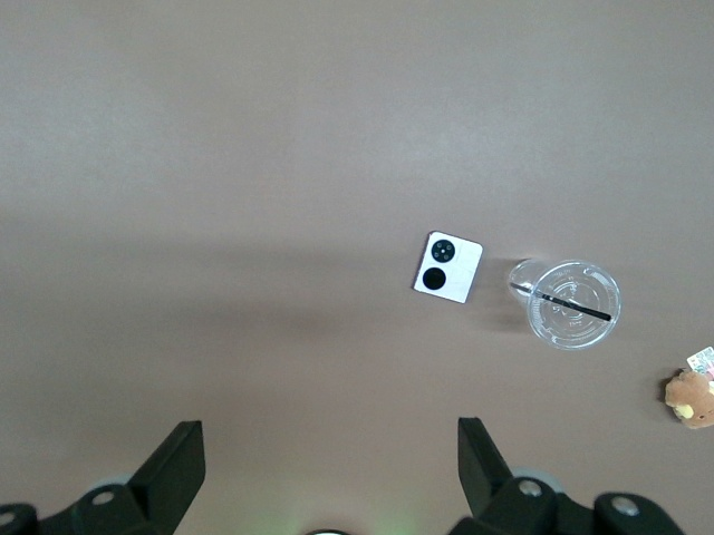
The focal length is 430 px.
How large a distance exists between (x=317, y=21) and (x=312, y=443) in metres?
0.597

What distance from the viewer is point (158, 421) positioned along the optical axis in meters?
0.668

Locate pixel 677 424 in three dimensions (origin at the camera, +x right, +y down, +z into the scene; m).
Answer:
(0.461, 0.225, 0.620)

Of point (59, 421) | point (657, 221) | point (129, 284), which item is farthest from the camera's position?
point (59, 421)

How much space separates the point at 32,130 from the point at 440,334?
0.643 m

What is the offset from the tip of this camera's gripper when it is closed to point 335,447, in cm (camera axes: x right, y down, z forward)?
(-2.7, 21.5, 49.8)

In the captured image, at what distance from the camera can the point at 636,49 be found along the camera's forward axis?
53.3 cm

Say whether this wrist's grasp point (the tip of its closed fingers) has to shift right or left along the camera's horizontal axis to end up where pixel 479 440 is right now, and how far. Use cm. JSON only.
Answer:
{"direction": "right", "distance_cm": 4.7}

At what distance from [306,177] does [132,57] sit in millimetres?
282

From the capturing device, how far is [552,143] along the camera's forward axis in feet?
1.840

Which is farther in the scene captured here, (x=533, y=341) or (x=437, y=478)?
(x=437, y=478)

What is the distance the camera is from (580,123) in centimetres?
55.4

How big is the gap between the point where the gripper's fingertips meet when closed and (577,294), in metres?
0.426

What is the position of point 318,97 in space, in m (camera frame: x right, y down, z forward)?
(-0.055, -0.227, 0.568)

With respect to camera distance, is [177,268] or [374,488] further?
[374,488]

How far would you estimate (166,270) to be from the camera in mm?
625

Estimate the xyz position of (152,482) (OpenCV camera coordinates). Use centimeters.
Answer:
(-5.5, 5.7, 11.4)

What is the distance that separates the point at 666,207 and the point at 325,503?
2.156 ft

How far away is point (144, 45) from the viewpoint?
1.865 feet

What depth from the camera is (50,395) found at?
672 millimetres

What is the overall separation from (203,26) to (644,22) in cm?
55.6

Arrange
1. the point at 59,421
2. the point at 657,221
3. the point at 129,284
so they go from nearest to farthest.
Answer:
the point at 657,221
the point at 129,284
the point at 59,421

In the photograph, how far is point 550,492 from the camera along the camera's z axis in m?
0.104

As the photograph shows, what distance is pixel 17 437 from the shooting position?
2.259 ft

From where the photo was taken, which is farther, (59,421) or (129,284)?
(59,421)

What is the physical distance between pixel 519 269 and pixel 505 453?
282 millimetres

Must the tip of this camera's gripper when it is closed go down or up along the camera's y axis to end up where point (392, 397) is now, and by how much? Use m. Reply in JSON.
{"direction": "down", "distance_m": 0.131}
